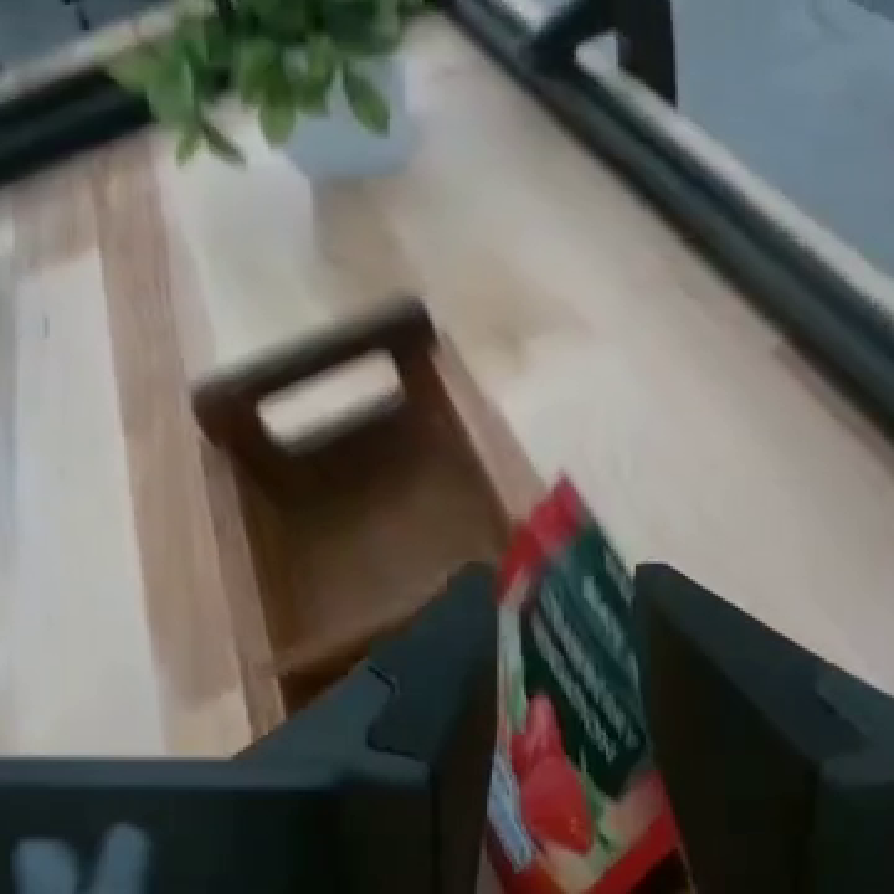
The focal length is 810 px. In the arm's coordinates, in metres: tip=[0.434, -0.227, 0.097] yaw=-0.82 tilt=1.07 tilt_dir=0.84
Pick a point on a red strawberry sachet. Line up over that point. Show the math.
Red strawberry sachet: at (577, 805)
Going straight down, the gripper lands at: (593, 719)
Error right in the image ≈ -0.005 m
Error up in the image ≈ -0.012 m
Image right, in the arm's axes = (cos(yaw), sin(yaw)) = (cos(-0.82), sin(-0.82)) = (0.682, -0.731)
Image up, in the arm's axes = (-sin(yaw), cos(yaw)) = (0.731, 0.682)
Move = error right × image right + error up × image up = -0.005 × (0.682, -0.731) + (-0.012) × (0.731, 0.682) = (-0.012, -0.005) m
Goal = tip + move = (0.434, -0.227) + (-0.012, -0.005) = (0.422, -0.232) m
Length of the move = √((-0.012)² + (-0.005)²) = 0.013 m
Lined up to begin with (within 0.02 m)? 0.013 < 0.02, so yes
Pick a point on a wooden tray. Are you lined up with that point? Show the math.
Wooden tray: at (363, 507)
Going straight down, the gripper lands at: (593, 719)
Error right in the image ≈ -0.069 m
Error up in the image ≈ 0.096 m
Image right, in the arm's axes = (cos(yaw), sin(yaw)) = (cos(-0.82), sin(-0.82)) = (0.682, -0.731)
Image up, in the arm's axes = (-sin(yaw), cos(yaw)) = (0.731, 0.682)
Move = error right × image right + error up × image up = -0.069 × (0.682, -0.731) + 0.096 × (0.731, 0.682) = (0.023, 0.116) m
Goal = tip + move = (0.434, -0.227) + (0.023, 0.116) = (0.457, -0.111) m
Length of the move = √(0.023² + 0.116²) = 0.118 m
Lined up (within 0.02 m)? 0.118 ≥ 0.02, so no
